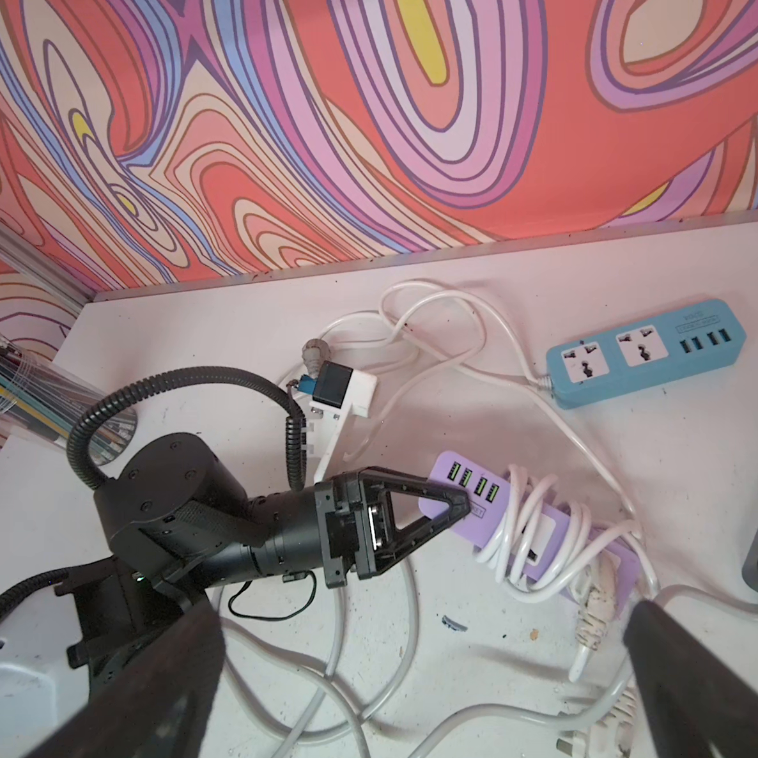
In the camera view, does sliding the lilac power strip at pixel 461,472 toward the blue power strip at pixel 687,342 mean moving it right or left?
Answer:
right
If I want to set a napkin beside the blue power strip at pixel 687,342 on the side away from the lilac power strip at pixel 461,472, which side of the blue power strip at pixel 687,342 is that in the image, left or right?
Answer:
right
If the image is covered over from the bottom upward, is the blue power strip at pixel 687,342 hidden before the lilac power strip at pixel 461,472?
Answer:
no
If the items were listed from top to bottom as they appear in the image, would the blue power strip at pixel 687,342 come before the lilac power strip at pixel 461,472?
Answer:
yes
